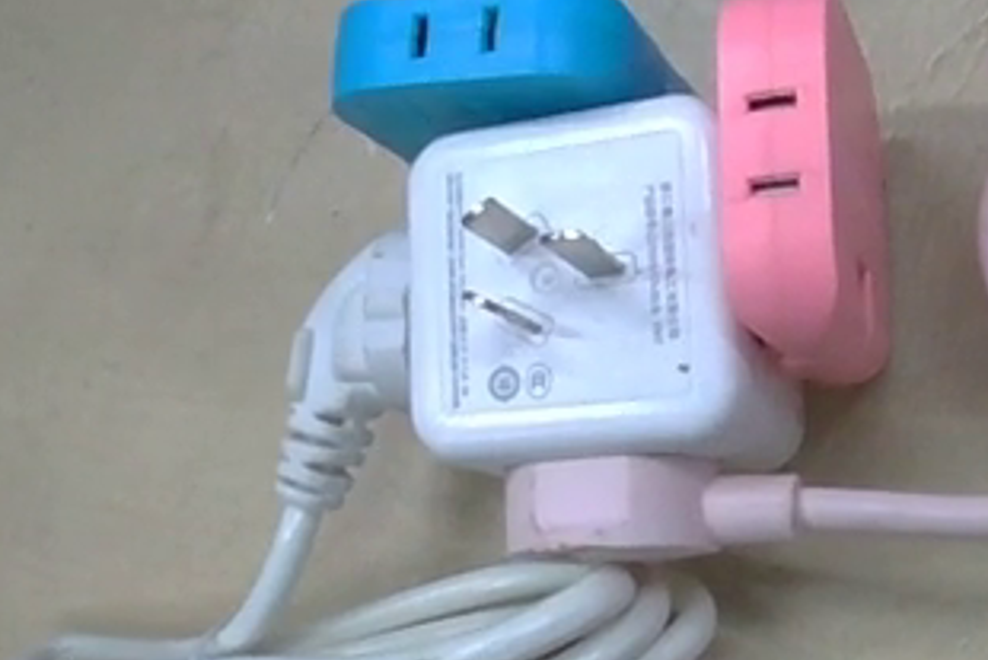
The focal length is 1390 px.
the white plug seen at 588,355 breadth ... 5.3 centimetres
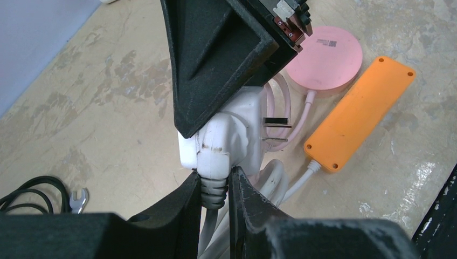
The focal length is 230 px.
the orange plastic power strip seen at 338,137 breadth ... 4.9 centimetres
